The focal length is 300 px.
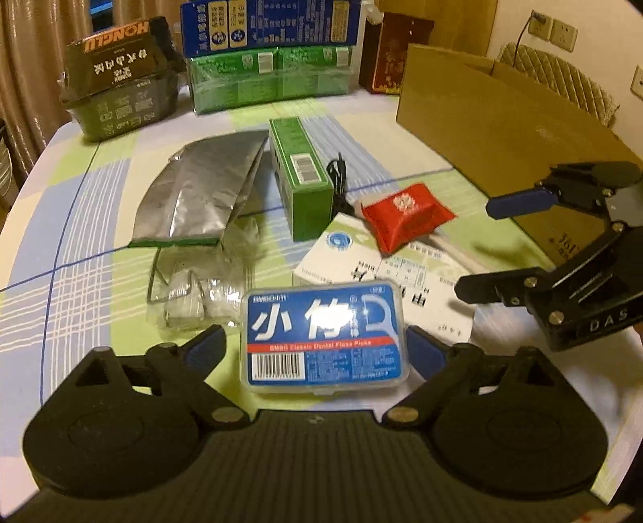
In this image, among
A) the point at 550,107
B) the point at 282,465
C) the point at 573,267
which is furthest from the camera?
the point at 550,107

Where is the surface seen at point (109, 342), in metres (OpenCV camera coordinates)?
(-0.148, 0.061, 0.171)

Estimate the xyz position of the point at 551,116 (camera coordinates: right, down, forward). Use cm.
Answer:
(21.4, -12.8, 18.9)

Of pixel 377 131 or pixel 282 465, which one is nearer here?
pixel 282 465

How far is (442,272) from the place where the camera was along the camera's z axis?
19.6cm

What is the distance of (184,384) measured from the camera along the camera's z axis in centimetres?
7.2

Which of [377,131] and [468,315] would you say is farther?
[377,131]

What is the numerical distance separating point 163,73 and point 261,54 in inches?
5.79

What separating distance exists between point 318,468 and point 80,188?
396mm

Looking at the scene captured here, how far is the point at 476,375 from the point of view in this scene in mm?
79

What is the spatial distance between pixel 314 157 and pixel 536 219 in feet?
0.76

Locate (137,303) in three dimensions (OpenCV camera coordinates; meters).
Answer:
(-0.134, 0.035, 0.195)

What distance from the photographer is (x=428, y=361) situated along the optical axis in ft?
0.36

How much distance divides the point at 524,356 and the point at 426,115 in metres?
0.36

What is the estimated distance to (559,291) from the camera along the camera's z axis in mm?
104

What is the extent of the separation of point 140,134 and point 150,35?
154 millimetres

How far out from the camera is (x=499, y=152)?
0.27 meters

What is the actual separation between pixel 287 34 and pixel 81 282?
42.1cm

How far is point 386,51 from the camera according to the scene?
422 millimetres

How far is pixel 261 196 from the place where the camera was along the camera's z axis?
0.28m

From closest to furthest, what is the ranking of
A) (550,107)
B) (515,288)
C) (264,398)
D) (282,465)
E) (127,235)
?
(282,465) < (515,288) < (264,398) < (127,235) < (550,107)

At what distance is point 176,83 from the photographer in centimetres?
37.0

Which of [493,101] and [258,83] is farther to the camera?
[258,83]
